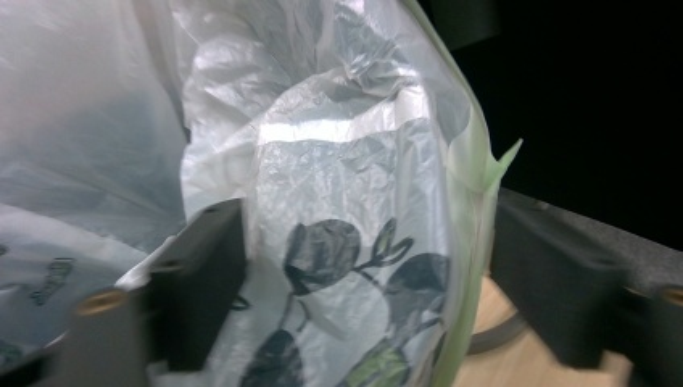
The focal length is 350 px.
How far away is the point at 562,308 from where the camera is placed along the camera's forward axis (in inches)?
2.80

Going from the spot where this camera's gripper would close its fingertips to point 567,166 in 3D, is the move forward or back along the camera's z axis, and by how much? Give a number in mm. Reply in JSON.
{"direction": "forward", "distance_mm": 816}

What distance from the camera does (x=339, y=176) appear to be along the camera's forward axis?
3.81 inches

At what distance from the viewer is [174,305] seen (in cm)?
6.6

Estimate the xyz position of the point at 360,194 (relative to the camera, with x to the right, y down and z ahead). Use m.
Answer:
(0.005, 0.000, 0.095)

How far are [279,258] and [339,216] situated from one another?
0.020 meters

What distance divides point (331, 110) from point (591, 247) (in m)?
0.074

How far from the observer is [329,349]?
88mm

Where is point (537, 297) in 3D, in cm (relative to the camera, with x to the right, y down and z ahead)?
(4.4, 2.3, 7.8)

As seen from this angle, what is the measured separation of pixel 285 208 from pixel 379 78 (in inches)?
1.81

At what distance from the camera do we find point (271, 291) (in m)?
0.095

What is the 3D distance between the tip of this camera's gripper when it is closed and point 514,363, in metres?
0.326

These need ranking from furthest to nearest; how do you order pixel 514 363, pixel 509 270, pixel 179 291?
1. pixel 514 363
2. pixel 509 270
3. pixel 179 291

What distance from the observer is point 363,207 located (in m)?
0.094

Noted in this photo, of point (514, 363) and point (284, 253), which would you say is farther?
point (514, 363)

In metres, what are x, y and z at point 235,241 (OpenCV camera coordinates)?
(-0.027, 0.012, 0.089)

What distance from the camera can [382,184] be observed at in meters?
0.094

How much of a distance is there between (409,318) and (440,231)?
22 mm

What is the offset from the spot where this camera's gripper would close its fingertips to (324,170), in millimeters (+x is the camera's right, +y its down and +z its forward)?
(-14, -14, -16)

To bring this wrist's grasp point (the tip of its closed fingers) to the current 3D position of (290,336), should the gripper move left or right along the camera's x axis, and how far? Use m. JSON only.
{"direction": "left", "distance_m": 0.023}

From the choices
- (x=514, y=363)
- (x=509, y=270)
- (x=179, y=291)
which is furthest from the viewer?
(x=514, y=363)

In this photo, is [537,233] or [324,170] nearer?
[537,233]

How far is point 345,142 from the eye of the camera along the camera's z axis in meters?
0.099

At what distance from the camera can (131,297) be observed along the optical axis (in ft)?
0.197

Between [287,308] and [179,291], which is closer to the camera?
[179,291]

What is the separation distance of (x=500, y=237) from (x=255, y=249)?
6.6cm

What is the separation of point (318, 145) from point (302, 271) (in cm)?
3.6
